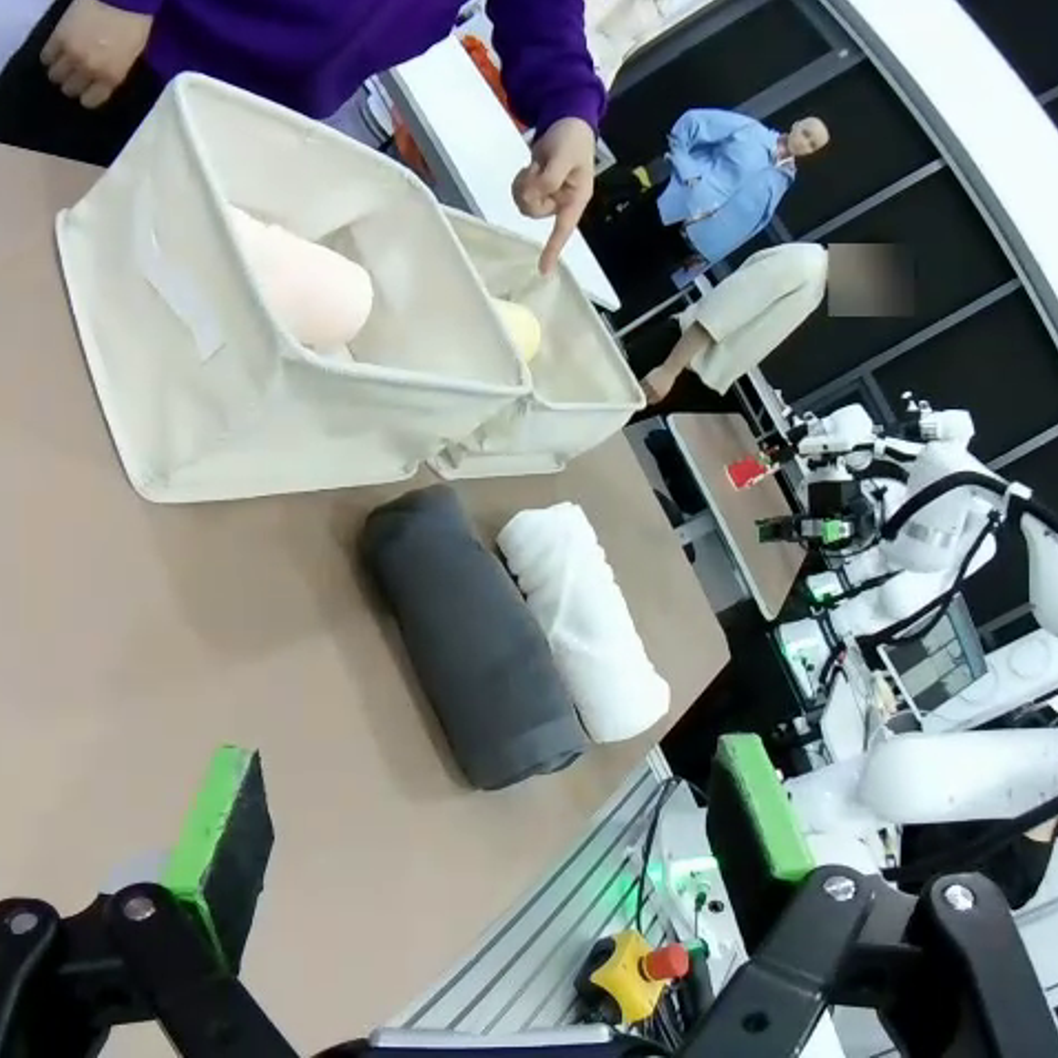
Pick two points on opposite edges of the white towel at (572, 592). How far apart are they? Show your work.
Actual span ≈ 20.9 cm
Edges: (532, 510), (641, 733)
Span in pixels = sqrt((641 - 532)^2 + (733 - 510)^2) = 248 px
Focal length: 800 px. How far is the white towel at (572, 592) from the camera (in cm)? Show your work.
Depth = focal length * actual span / span in pixels = 800 * 20.9 / 248 = 67.4 cm
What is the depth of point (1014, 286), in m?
3.332
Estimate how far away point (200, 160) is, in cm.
37.0
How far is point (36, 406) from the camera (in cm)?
38.2
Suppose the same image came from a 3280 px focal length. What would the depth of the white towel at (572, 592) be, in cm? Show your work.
Depth = focal length * actual span / span in pixels = 3280 * 20.9 / 248 = 276.4 cm
